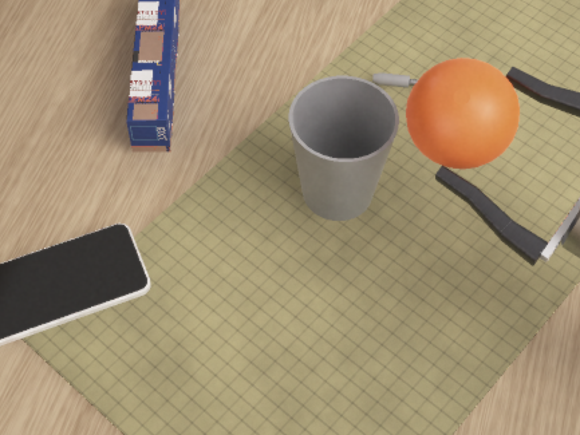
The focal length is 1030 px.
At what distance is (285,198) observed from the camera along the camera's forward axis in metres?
0.917

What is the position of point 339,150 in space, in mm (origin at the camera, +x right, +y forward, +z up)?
(44, 921, 60)

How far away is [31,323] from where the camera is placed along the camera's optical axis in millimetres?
839

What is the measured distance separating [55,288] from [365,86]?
30.7cm

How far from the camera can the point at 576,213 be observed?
0.731 meters

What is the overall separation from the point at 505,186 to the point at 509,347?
15.6 cm

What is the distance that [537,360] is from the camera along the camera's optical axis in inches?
33.06

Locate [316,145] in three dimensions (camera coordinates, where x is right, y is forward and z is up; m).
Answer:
(0.023, 0.907, 0.063)

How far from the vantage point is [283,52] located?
3.328 feet

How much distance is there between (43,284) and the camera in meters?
0.858

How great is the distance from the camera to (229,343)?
84.1 centimetres

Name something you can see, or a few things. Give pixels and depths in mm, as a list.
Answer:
- plug (394, 79): 979 mm
- cup (342, 133): 904 mm
- box (154, 63): 943 mm

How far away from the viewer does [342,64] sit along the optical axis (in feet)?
3.290

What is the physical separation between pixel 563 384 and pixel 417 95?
263 millimetres
